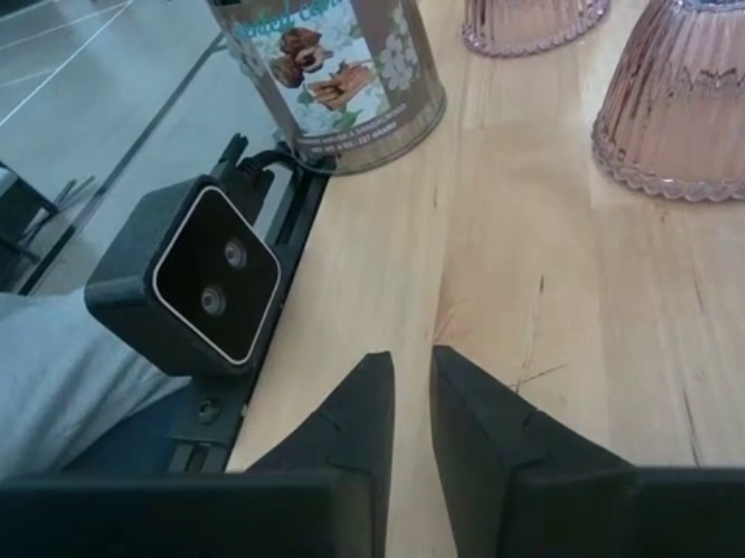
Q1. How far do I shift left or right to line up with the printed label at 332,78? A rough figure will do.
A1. left: 1in

